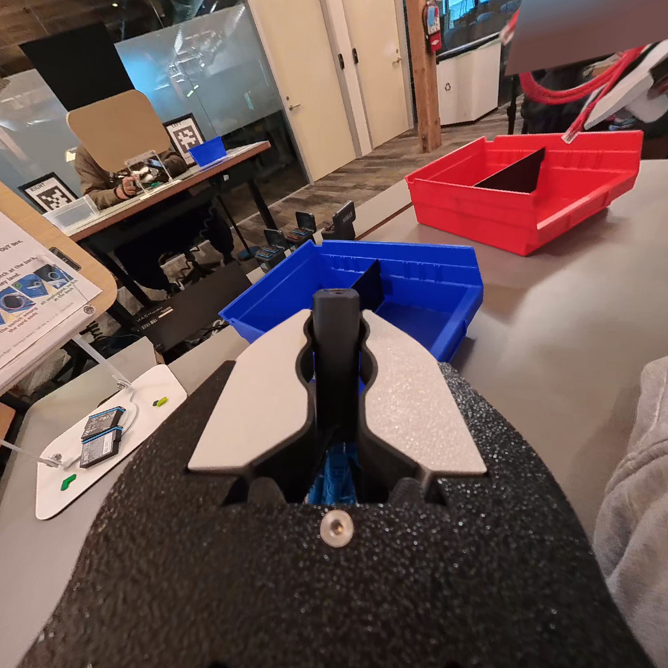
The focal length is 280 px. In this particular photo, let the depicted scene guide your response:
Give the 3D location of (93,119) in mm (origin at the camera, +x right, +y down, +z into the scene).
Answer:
(-1015, -905, 1181)

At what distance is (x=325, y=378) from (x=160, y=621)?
73 millimetres

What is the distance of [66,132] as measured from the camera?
2.661 m

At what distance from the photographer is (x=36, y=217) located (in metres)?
0.390

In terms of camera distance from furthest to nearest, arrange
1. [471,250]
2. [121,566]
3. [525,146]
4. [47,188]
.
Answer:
[47,188]
[525,146]
[471,250]
[121,566]

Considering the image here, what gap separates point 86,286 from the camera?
1.360 feet

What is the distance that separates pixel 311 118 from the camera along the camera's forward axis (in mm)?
3804

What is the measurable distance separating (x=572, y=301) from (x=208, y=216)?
1.731m

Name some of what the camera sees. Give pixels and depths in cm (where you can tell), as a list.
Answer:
- red cord (564, 92)
- red bin (506, 202): 40.8 cm
- instruction sheet (36, 289): 37.1 cm
- slim black switch (335, 343): 10.4 cm
- blue bin (415, 275): 40.0 cm
- blue cord (334, 477)

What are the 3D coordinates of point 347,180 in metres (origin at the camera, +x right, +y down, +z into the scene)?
(0.181, -2.022, 3.689)

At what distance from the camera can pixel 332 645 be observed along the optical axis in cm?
3.8

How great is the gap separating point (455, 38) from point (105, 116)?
5.045m

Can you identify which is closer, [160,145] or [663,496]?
[663,496]

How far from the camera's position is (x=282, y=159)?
3816 millimetres

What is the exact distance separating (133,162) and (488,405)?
1805mm

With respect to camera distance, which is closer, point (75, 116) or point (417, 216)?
point (417, 216)

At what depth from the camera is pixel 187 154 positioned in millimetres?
2237

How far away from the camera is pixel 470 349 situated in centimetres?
35.1
